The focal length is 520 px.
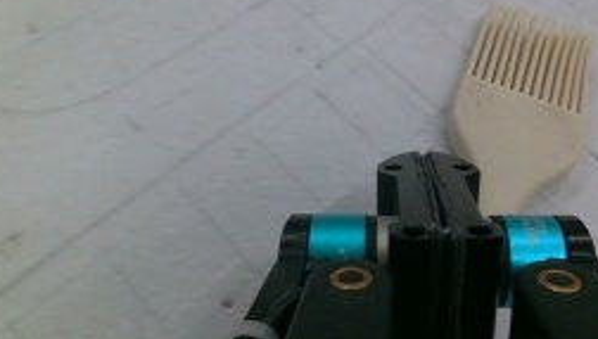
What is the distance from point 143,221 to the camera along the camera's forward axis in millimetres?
115

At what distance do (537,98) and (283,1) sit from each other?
0.240ft

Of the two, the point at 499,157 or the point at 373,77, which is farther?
the point at 373,77

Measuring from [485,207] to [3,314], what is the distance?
0.10m

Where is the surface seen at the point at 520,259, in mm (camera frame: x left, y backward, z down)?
(-32, -70, 13)

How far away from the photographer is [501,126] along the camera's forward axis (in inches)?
4.47

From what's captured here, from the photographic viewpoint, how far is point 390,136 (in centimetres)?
12.4

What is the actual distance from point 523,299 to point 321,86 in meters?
0.08

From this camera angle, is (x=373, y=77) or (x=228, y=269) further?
(x=373, y=77)

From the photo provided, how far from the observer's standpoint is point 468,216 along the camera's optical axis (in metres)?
0.07

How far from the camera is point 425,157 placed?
9.1cm

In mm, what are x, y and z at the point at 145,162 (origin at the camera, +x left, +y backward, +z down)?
(34, -122, -2)

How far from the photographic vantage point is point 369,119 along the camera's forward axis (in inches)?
4.95

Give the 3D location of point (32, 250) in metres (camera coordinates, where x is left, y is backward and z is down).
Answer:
(0.054, -0.113, 0.016)

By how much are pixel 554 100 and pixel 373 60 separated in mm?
48

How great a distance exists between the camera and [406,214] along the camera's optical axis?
0.07 m

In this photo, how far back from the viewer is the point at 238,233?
0.372 feet

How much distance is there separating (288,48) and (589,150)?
8.1 centimetres

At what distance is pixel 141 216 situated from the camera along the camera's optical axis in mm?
116

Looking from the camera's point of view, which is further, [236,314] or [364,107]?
[364,107]
